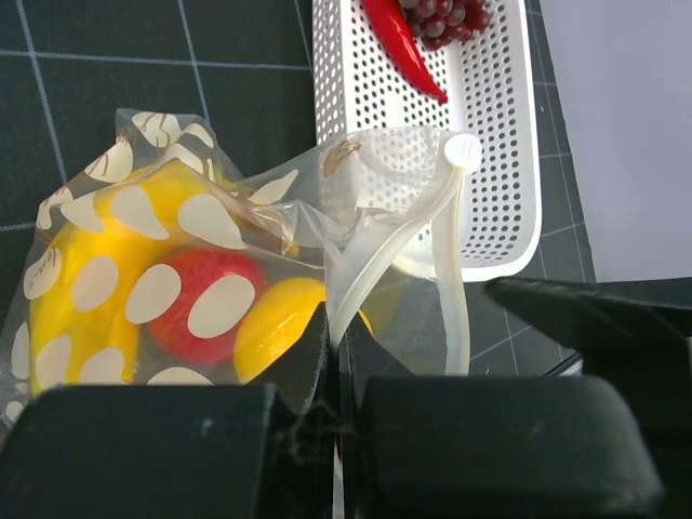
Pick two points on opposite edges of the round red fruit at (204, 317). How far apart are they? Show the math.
True span ≈ 6.9 cm
Edges: (195, 362), (219, 250)
Span in the image = √((219 - 195)² + (362 - 250)²) = 115 px
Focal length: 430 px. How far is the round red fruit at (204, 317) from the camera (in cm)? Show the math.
Depth = focal length · true span / span in the image = 430 · 6.9 / 115 = 25.8 cm
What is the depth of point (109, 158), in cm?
26.6
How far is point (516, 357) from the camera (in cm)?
52.8
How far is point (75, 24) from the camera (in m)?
0.283
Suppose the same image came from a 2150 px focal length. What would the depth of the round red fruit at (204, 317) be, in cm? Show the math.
Depth = focal length · true span / span in the image = 2150 · 6.9 / 115 = 129.0 cm
